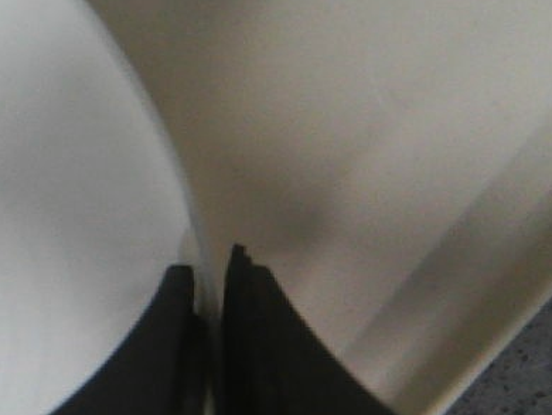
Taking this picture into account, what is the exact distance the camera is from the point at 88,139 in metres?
0.135

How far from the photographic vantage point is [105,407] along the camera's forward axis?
76 millimetres

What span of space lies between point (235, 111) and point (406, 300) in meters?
0.053

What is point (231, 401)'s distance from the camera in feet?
0.355

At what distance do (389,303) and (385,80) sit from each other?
47 mm

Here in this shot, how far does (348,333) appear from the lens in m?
0.151

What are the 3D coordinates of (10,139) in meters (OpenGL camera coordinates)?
(-0.054, 0.014, -0.137)

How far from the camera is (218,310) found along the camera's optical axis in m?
0.140

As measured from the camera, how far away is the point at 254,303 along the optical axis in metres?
0.106

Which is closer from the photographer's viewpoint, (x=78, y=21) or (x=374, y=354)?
(x=78, y=21)

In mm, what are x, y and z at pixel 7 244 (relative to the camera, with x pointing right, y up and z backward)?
(-56, -8, -143)

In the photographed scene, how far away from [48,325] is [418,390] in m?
0.080

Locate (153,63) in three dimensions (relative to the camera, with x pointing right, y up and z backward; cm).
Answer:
(-2.4, 2.9, -13.6)

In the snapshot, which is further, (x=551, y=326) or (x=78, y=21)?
(x=551, y=326)

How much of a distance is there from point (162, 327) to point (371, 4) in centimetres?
7.4

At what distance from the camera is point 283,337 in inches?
3.78

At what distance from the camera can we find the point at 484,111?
5.48 inches

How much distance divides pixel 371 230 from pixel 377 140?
19 mm

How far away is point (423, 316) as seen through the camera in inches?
5.91

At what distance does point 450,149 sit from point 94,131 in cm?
7.1
